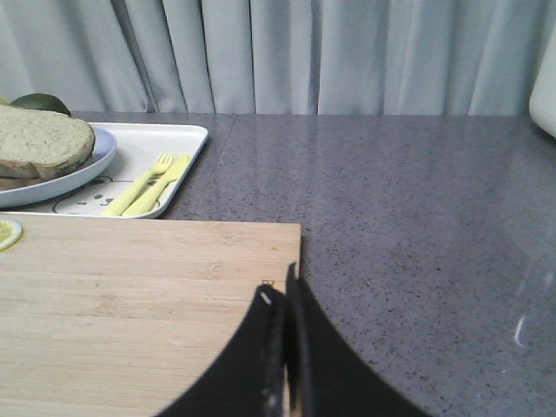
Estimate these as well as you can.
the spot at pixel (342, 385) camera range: 0.07 meters
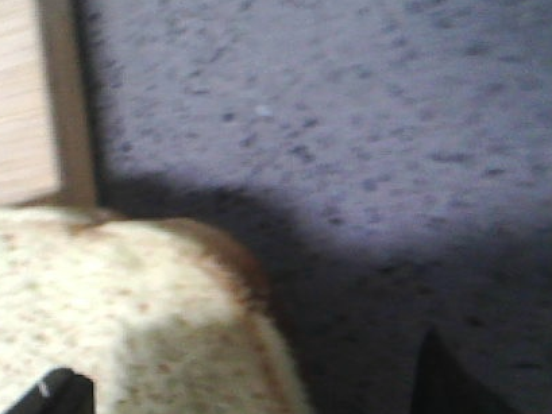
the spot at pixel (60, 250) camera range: 0.14 meters
